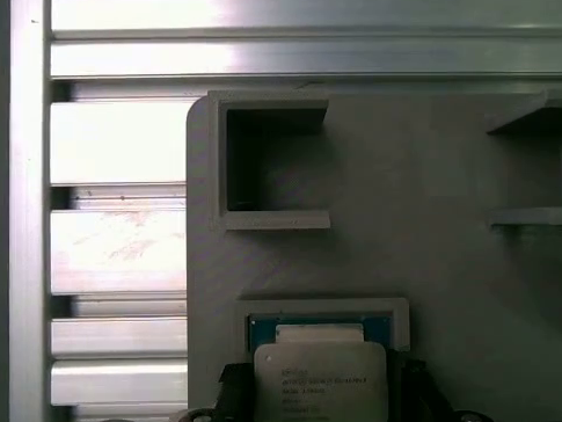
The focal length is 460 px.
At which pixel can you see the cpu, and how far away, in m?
(321, 402), 0.145 m

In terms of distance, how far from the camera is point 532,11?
171 mm

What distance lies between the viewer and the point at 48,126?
0.566 feet

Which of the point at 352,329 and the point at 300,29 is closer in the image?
the point at 352,329

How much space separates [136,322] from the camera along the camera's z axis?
0.562ft

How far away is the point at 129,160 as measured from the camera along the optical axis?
172 millimetres

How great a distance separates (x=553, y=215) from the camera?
126 mm

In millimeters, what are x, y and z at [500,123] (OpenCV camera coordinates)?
(75, -30, 153)

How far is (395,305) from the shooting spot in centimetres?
15.1

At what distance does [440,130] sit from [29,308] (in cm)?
16.4

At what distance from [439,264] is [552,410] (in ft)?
0.218

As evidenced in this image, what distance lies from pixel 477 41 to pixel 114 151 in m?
0.143

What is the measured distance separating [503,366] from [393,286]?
0.049 meters

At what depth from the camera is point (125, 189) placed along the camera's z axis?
173mm

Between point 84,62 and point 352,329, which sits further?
point 84,62

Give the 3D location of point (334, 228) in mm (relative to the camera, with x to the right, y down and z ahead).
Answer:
(19, 6, 164)

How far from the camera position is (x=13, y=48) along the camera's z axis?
172 mm
